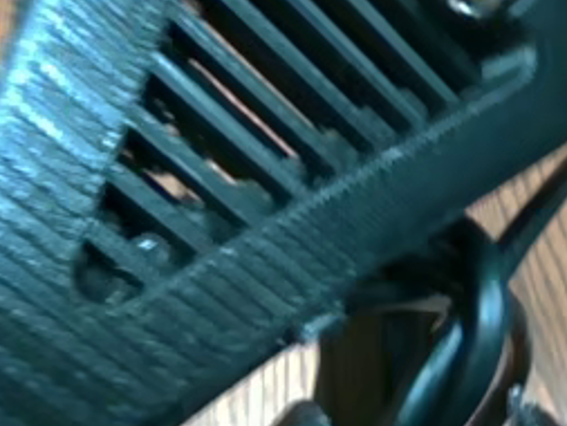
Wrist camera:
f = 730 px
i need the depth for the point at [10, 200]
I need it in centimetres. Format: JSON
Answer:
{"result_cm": 6.0}
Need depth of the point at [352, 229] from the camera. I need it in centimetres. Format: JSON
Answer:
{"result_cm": 6.8}
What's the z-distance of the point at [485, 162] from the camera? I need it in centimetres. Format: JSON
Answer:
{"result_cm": 7.1}
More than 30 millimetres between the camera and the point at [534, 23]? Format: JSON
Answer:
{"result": true}
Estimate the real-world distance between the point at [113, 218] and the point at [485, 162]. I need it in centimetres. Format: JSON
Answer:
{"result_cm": 3.5}
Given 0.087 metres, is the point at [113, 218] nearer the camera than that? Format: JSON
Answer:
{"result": true}
